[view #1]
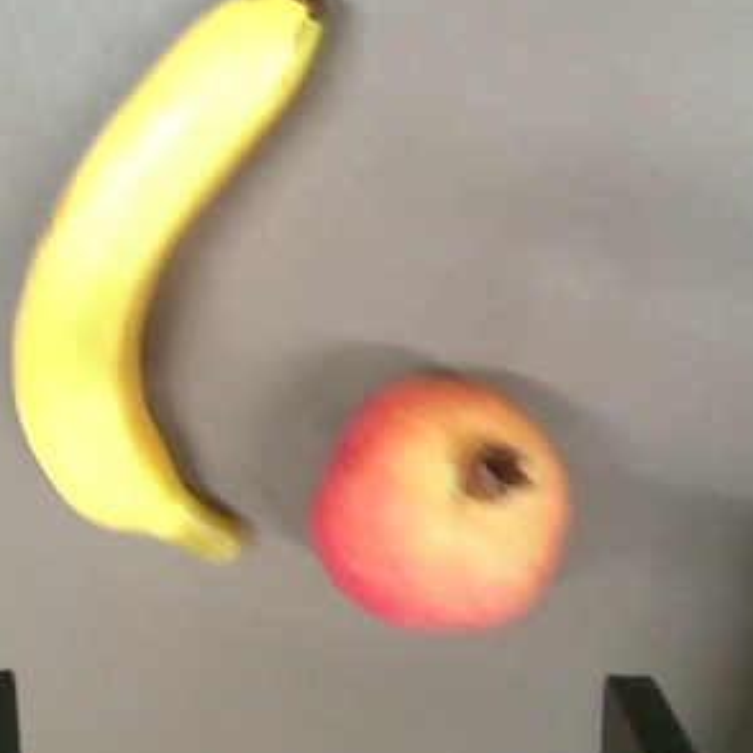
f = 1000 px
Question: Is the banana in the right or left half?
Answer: Left

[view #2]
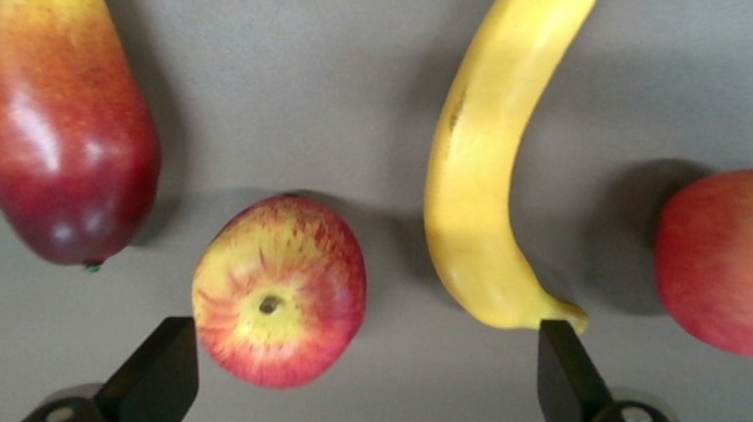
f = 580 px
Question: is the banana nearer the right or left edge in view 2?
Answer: Right

